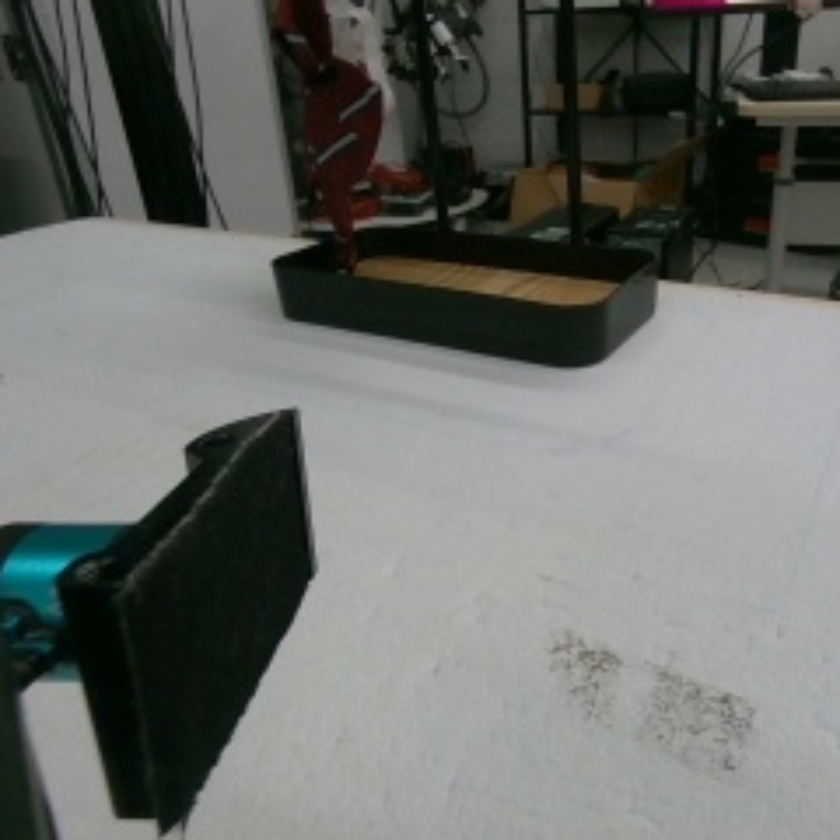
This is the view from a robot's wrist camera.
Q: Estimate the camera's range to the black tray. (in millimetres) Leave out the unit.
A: 402
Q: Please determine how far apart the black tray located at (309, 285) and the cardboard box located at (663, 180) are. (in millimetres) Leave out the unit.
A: 2468
